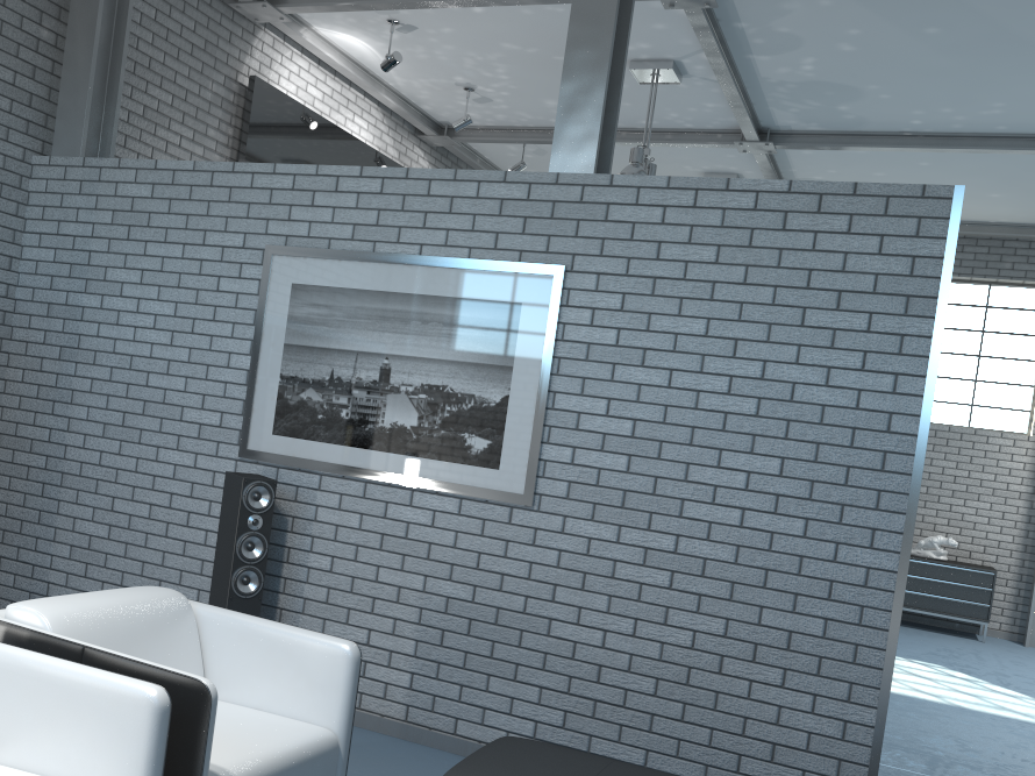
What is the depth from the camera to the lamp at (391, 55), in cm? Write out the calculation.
Edge pixels: (396, 19), (387, 72)
True size parallel to the image plane ≈ 36.3 cm
Size in the image = √((396 - 387)² + (72 - 19)²) = 54 px
Focal length ≈ 1030 px
Distance from the camera = focal length × true size / size in the image = 1030 × 36.3 / 54 = 692.4 cm
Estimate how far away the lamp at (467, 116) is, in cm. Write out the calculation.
Edge pixels: (471, 86), (456, 133)
True size parallel to the image plane ≈ 38.9 cm
Size in the image = √((471 - 456)² + (133 - 86)²) = 49 px
Distance from the camera = focal length × true size / size in the image = 1030 × 38.9 / 49 = 817.7 cm
